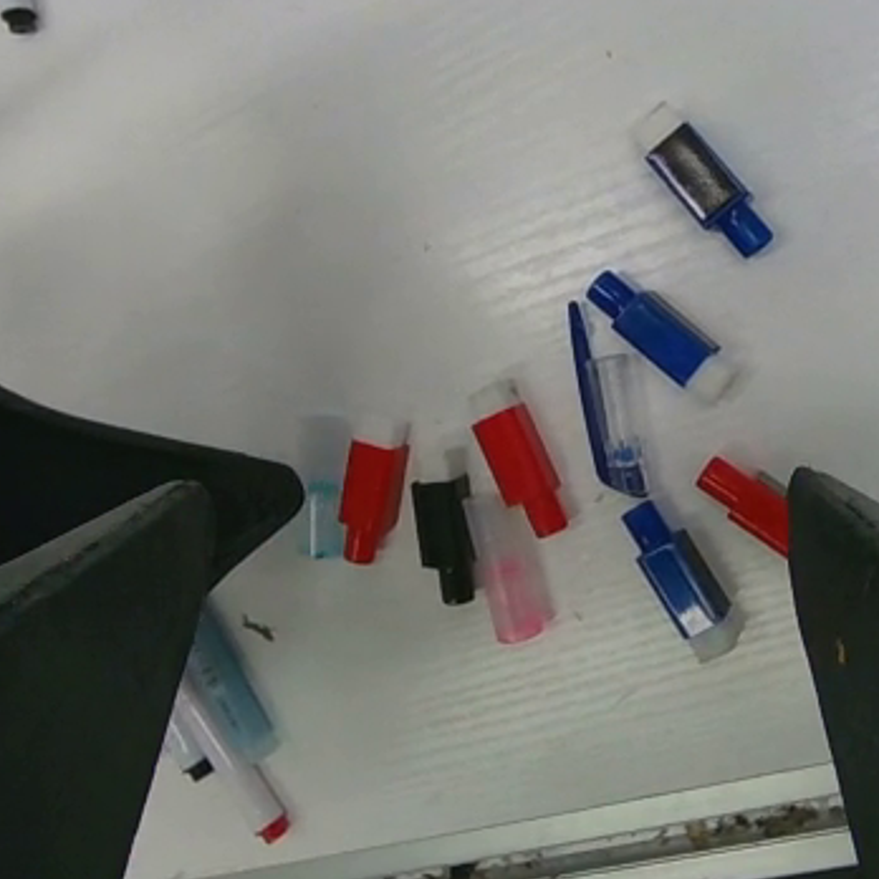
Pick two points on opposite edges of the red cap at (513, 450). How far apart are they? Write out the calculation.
Physical size ≈ 4.0 cm
Opposite edges: (488, 389), (548, 534)
Apparent size = sqrt((548 - 488)^2 + (534 - 389)^2) = 157 px
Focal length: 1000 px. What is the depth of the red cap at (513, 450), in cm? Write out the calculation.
Distance from the camera = focal length * physical size / apparent size = 1000 * 4.0 / 157 = 25.5 cm
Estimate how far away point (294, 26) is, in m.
0.272
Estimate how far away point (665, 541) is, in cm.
24.0
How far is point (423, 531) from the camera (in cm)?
25.9
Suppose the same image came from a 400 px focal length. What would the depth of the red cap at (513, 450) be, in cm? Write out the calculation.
Distance from the camera = focal length * physical size / apparent size = 400 * 4.0 / 157 = 10.2 cm
